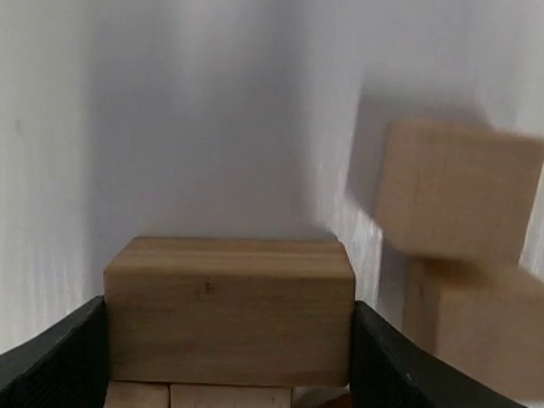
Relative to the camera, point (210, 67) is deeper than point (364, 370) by 0.032 m.
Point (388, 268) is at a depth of 0.164 m.
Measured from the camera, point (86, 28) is 0.147 m away.
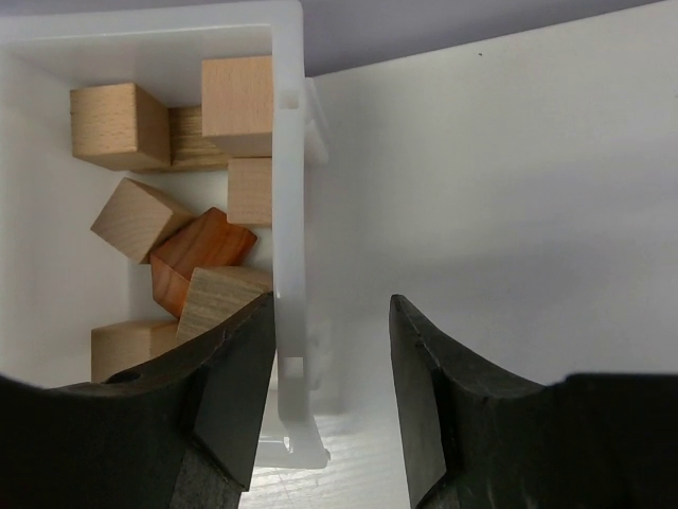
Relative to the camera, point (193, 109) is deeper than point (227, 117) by 0.043 m.
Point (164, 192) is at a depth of 0.216 m.
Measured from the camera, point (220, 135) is 0.157 m away.
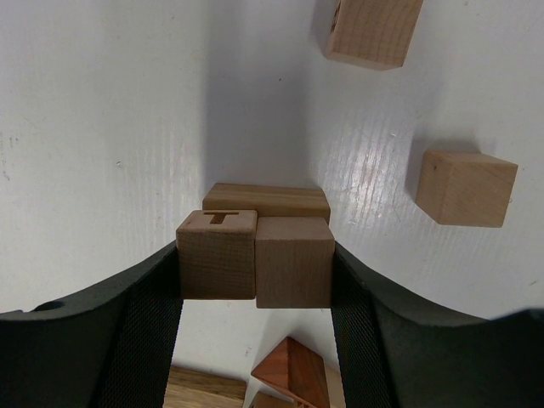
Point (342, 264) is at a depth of 0.114 m.
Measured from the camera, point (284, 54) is 0.156 m away.
